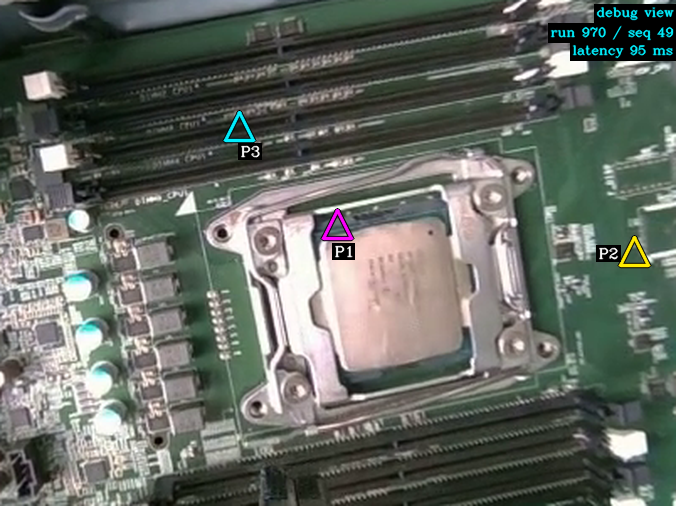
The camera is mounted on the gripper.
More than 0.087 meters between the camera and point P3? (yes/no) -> yes
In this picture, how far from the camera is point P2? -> approximately 0.23 meters
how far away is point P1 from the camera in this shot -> approximately 0.21 meters
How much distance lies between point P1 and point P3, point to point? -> approximately 0.04 meters
